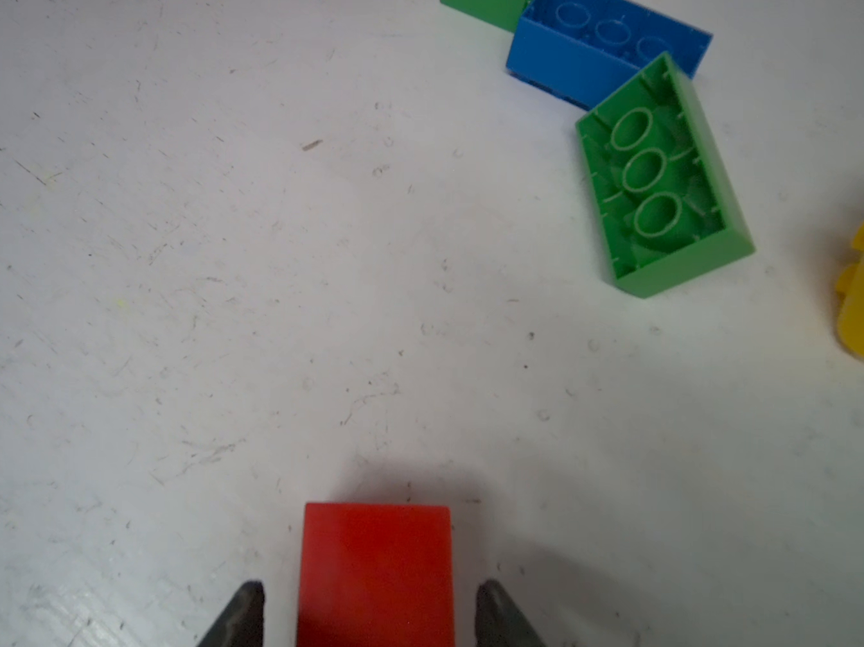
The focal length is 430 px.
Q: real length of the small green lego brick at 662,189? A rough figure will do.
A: approximately 7 cm
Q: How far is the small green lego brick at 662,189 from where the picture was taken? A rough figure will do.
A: approximately 13 cm
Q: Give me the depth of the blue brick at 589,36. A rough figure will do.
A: approximately 16 cm
